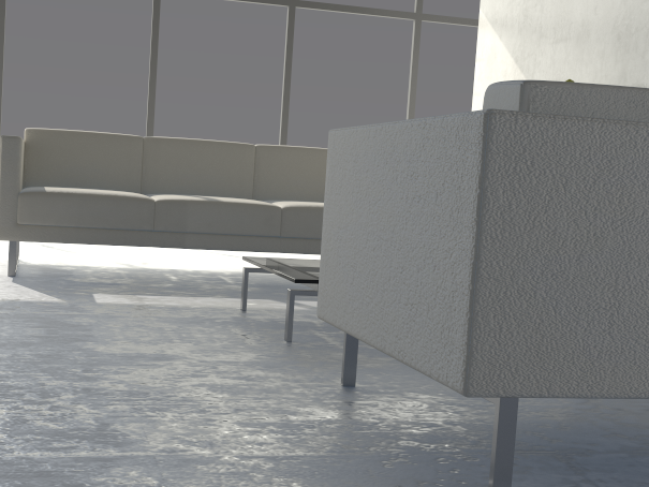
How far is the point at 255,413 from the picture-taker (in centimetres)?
190

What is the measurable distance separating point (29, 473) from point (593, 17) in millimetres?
4154

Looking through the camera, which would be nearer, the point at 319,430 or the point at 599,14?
the point at 319,430

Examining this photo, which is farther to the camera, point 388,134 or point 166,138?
point 166,138

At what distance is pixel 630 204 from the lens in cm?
152

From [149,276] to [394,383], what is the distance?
2.26m

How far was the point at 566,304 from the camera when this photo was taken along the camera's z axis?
1.50m

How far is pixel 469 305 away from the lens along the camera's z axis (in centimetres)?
146

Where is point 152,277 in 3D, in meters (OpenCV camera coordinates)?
(-0.78, 0.15, 4.30)

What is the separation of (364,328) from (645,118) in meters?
0.66

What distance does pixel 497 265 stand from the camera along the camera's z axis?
1460mm

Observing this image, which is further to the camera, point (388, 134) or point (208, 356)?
point (208, 356)

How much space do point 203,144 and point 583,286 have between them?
3.41 meters

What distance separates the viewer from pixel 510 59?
5.68 metres

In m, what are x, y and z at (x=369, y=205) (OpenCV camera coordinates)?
(0.09, -0.08, 1.90)

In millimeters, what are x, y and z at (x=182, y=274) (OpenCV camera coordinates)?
(-680, 147, 4533)

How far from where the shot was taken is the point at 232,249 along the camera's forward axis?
420 cm

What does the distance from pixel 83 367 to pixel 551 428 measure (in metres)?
1.07

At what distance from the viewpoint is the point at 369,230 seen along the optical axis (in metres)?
1.90

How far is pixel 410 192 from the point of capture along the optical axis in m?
1.70

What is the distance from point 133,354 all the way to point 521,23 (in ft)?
12.7

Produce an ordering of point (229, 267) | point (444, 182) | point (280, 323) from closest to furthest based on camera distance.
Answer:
point (444, 182)
point (280, 323)
point (229, 267)

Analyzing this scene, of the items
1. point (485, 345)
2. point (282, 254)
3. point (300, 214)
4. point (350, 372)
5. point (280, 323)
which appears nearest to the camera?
point (485, 345)
